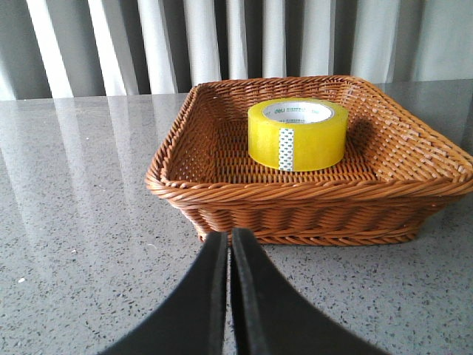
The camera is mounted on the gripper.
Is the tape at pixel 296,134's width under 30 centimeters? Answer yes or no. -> Yes.
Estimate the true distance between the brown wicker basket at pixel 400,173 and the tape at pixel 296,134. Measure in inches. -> It's about 4.1 inches.
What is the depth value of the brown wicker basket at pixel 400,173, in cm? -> 34.0 centimeters from the camera.
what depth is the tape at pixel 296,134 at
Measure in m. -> About 0.369 meters from the camera.
